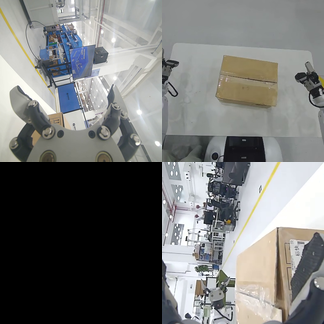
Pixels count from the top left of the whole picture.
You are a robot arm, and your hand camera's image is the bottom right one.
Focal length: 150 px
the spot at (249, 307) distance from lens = 0.332 m
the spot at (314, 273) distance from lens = 0.080 m
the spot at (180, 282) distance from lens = 6.289 m
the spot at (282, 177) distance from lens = 1.824 m
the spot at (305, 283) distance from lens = 0.082 m
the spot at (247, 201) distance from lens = 3.357 m
